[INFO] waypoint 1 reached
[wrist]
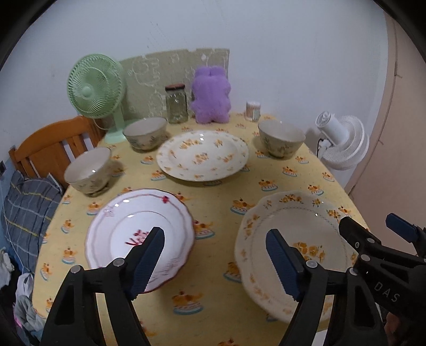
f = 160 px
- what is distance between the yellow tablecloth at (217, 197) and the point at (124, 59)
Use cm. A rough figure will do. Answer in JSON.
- {"estimate_cm": 62}
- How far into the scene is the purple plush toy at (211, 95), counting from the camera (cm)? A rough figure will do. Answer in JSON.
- {"estimate_cm": 49}
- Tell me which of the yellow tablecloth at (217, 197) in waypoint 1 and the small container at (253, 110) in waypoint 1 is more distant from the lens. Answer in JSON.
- {"estimate": "small container"}
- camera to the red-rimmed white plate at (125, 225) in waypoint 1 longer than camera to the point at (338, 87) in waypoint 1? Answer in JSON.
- {"estimate": false}
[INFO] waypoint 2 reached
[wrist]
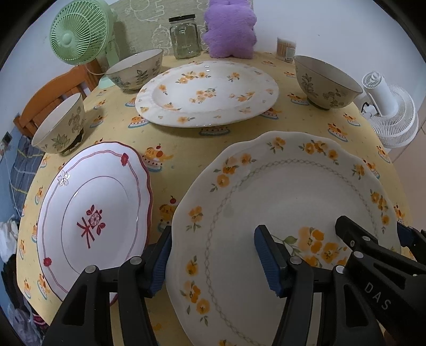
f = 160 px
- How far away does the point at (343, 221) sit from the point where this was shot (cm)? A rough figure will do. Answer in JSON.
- {"estimate_cm": 11}
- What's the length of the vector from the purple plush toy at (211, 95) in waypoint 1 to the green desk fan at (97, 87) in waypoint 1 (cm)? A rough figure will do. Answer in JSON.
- {"estimate_cm": 36}
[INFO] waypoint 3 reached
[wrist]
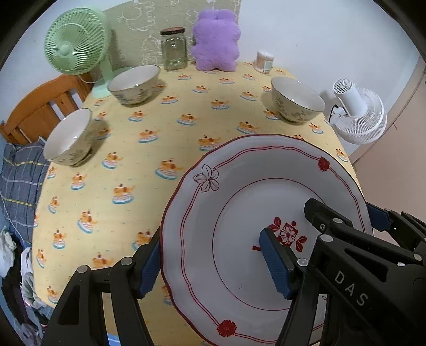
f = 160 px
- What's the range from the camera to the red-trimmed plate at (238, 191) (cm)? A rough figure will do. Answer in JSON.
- {"estimate_cm": 13}
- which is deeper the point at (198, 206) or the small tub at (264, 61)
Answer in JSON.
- {"estimate": "small tub at (264, 61)"}
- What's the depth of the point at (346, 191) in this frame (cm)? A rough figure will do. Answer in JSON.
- {"estimate_cm": 11}
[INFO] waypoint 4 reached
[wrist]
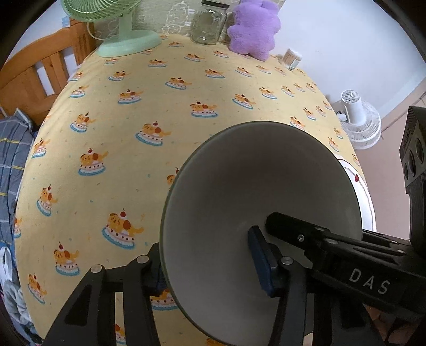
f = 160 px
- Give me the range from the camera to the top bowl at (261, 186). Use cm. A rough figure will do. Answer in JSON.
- {"estimate_cm": 12}
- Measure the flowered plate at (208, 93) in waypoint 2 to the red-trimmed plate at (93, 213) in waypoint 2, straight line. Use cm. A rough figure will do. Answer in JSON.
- {"estimate_cm": 23}
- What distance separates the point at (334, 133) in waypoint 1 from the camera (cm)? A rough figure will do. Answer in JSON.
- {"estimate_cm": 53}
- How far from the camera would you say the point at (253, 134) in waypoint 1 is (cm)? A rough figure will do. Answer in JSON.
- {"estimate_cm": 49}
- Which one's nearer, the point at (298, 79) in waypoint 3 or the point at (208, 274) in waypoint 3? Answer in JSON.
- {"estimate": "point at (208, 274) in waypoint 3"}
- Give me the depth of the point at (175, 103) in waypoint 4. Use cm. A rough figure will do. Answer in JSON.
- {"estimate_cm": 21}
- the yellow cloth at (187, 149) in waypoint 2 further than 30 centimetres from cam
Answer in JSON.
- {"estimate": false}
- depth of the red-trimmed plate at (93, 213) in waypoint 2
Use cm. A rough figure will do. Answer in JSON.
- {"estimate_cm": 14}
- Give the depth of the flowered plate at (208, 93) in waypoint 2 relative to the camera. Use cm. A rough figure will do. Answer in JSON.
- {"estimate_cm": 23}
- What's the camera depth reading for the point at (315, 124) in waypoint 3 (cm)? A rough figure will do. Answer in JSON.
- {"estimate_cm": 32}
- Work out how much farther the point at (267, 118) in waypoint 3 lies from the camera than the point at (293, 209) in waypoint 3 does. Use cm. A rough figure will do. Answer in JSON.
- {"estimate_cm": 18}
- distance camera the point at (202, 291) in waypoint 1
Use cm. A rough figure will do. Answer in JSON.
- {"estimate_cm": 18}
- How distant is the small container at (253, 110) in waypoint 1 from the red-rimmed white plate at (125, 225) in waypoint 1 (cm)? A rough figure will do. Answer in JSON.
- {"estimate_cm": 55}
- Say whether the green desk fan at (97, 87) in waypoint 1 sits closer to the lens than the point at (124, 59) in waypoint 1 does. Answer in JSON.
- {"estimate": true}
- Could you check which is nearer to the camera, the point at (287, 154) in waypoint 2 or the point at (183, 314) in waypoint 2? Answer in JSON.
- {"estimate": "point at (183, 314) in waypoint 2"}
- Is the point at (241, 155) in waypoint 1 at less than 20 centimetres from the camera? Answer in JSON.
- {"estimate": false}
